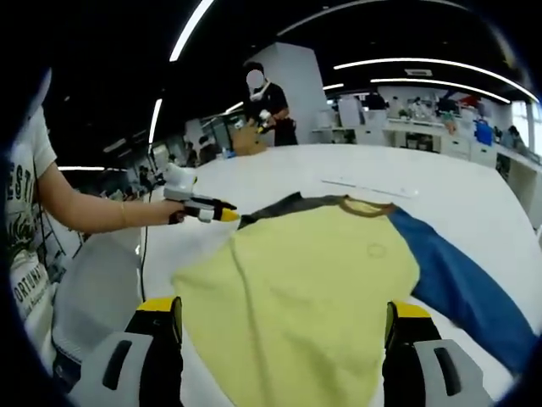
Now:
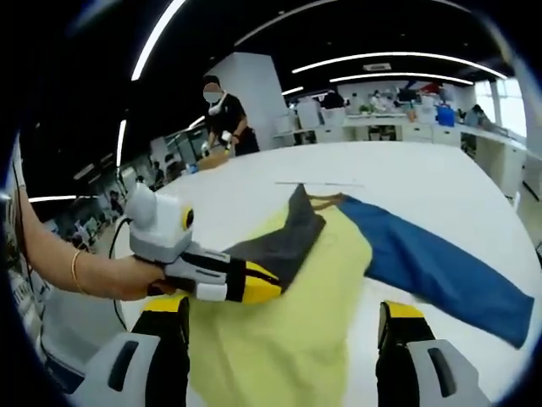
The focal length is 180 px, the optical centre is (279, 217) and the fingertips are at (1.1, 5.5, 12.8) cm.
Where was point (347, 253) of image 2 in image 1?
[395, 268]
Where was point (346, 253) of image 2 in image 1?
[394, 268]
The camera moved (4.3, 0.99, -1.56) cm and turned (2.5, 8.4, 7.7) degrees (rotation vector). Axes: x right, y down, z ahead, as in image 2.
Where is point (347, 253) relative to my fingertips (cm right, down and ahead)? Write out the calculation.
Match in image 1: (395, 268)
Lens distortion: too large to triangulate
Depth by eye ≈ 22.7 cm
Right of the camera ≈ 9.2 cm
Down from the camera ≈ 4.8 cm
From the fingertips = (right, down, depth) − fingertips = (9.2, 4.8, 22.7) − (1.1, 5.5, 12.8) = (8.1, -0.7, 9.9) cm
Would closing now pinch that exact spot? no
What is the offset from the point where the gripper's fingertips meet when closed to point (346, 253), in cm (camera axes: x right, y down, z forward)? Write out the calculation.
Match in image 1: (394, 268)
Lens distortion: too large to triangulate
Depth by eye ≈ 22.8 cm
Right of the camera ≈ 9.1 cm
Down from the camera ≈ 4.9 cm
From the fingertips = (right, down, depth) − fingertips = (9.1, 4.9, 22.8) − (1.1, 5.5, 12.8) = (8.0, -0.6, 10.0) cm
Would closing now pinch that exact spot? no
